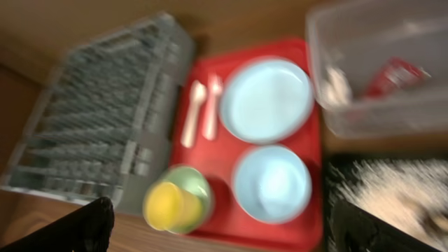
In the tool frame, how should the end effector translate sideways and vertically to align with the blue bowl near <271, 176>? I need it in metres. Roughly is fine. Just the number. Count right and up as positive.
0.08, -0.17
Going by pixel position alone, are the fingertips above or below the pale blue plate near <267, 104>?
below
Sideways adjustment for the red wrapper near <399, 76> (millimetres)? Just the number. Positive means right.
288
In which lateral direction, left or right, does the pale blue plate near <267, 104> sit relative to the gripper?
right
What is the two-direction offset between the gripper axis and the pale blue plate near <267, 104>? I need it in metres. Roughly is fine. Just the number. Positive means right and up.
0.09, -0.08
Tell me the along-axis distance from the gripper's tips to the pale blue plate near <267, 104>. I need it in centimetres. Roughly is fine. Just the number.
36
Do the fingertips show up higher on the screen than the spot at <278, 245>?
yes
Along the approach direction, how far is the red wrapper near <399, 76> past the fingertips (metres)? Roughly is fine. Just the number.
0.30
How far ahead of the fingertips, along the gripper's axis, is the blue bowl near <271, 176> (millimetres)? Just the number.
253
